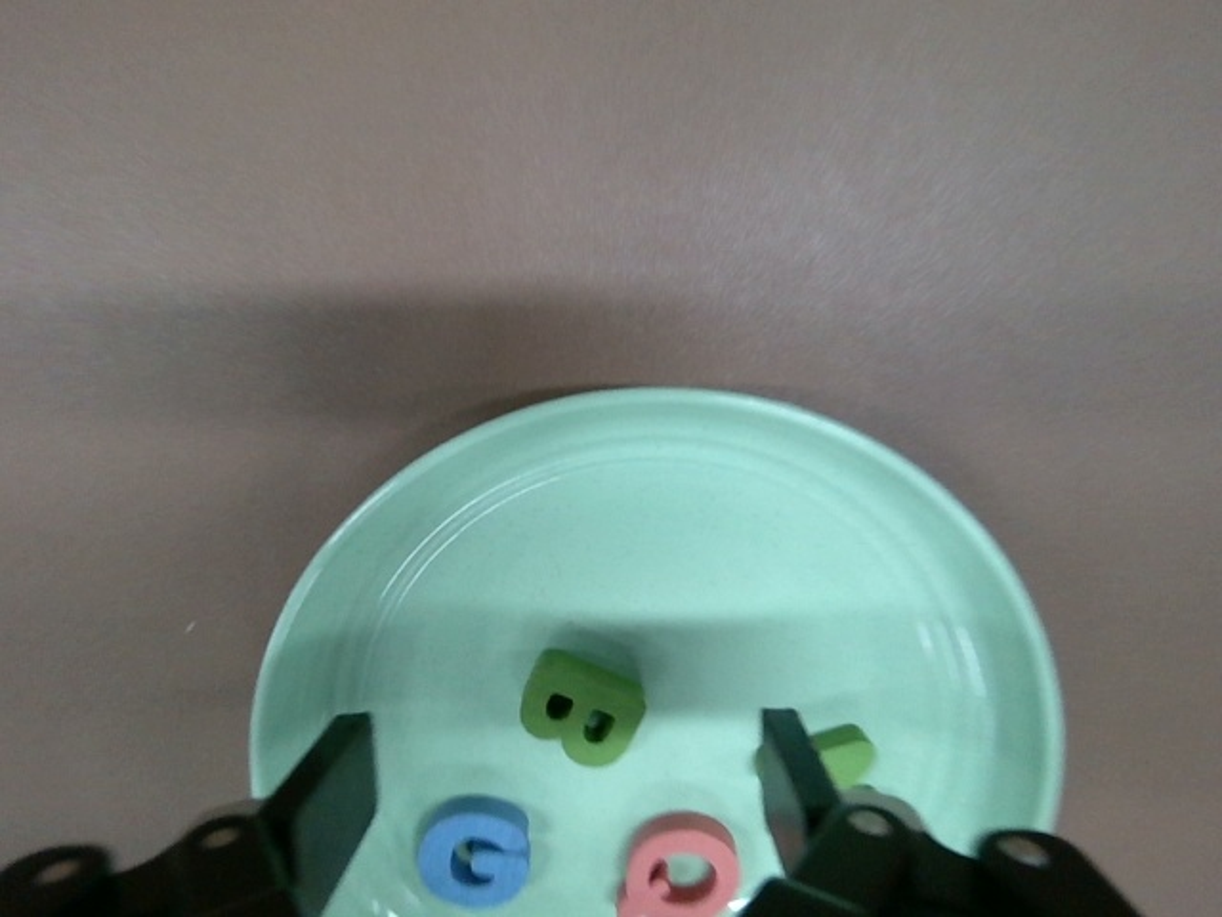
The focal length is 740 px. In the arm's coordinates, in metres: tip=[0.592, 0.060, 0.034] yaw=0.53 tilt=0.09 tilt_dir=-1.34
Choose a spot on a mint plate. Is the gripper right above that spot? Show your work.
Mint plate: pixel (650, 480)
Going straight down, the gripper lands at: (574, 676)
Error right in the image ≈ 0.019 m
Error up in the image ≈ 0.050 m
Image right, in the arm's axes = (cos(yaw), sin(yaw)) = (cos(0.53), sin(0.53)) = (0.863, 0.506)
Image up, in the arm's axes = (-sin(yaw), cos(yaw)) = (-0.506, 0.863)
Move = error right * image right + error up * image up = 0.019 * (0.863, 0.506) + 0.050 * (-0.506, 0.863) = (-0.009, 0.053) m
Goal = tip + move = (0.592, 0.060) + (-0.009, 0.053) = (0.583, 0.113) m
Length of the move = sqrt((-0.009)^2 + 0.053^2) = 0.054 m
Lined up (within 0.02 m)? 0.054 >= 0.02, so no
